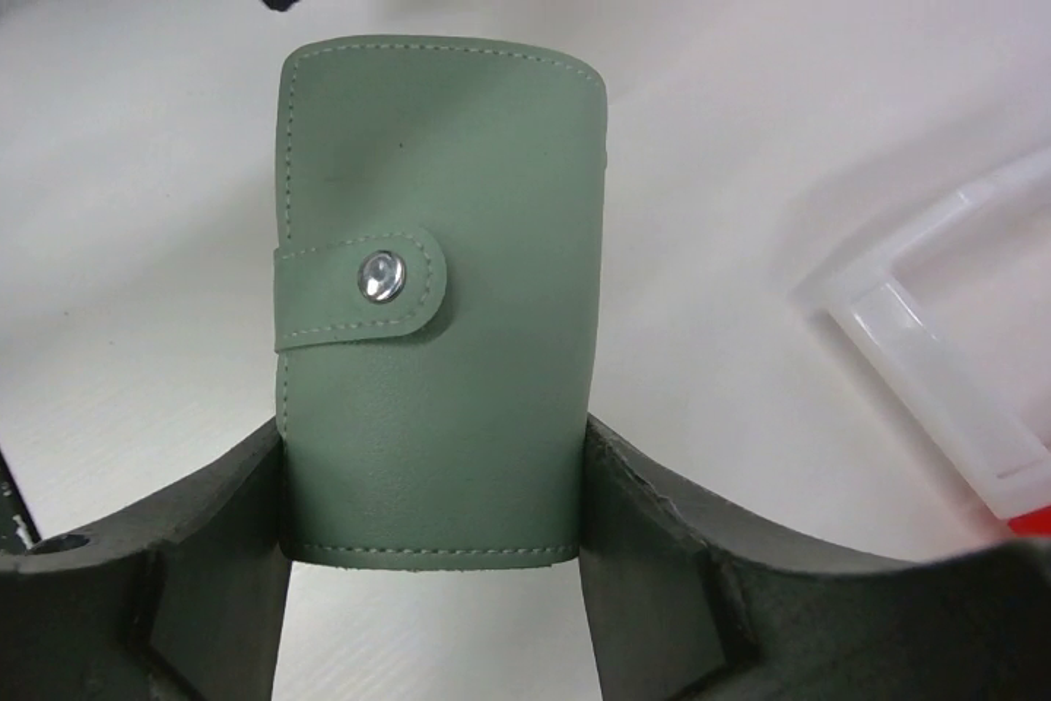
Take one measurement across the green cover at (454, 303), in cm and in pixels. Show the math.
True size ~ 6.4 cm
Endpoints: (277, 299), (598, 308)
Apparent size = sqrt((598 - 277)**2 + (308 - 299)**2) = 321 px
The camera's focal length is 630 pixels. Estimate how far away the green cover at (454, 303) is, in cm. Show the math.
Depth = focal length * true size / apparent size = 630 * 6.4 / 321 = 12.6 cm
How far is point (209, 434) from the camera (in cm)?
29.8
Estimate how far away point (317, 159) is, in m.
0.124
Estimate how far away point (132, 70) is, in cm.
39.0
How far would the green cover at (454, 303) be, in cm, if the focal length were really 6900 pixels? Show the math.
Depth = focal length * true size / apparent size = 6900 * 6.4 / 321 = 137.6 cm
